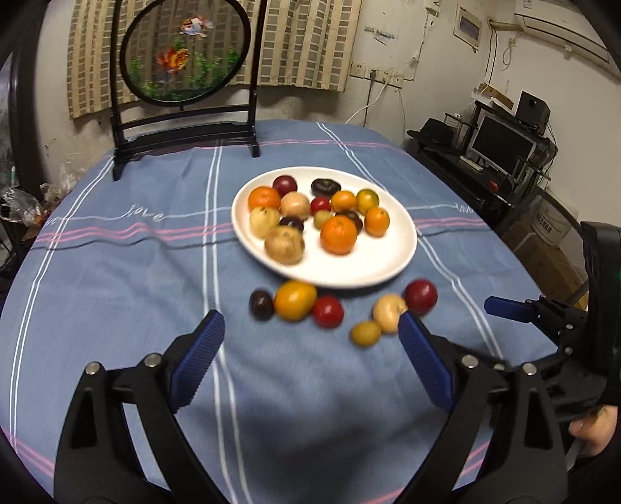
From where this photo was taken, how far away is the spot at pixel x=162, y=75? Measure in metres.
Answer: about 0.343 m
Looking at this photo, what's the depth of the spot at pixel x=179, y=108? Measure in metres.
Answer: about 0.416 m
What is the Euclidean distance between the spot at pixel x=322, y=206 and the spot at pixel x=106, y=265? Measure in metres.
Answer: about 0.311 m
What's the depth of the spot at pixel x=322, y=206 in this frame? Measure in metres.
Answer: about 0.332 m
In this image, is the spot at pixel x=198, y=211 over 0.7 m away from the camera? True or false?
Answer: false
